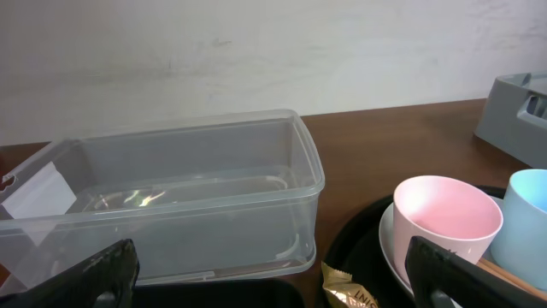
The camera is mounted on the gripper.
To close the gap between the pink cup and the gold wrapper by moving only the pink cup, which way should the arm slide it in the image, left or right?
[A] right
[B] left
[B]
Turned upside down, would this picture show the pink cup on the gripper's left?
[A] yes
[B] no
[A]
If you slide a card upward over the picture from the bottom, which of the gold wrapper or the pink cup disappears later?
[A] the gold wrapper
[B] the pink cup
[B]
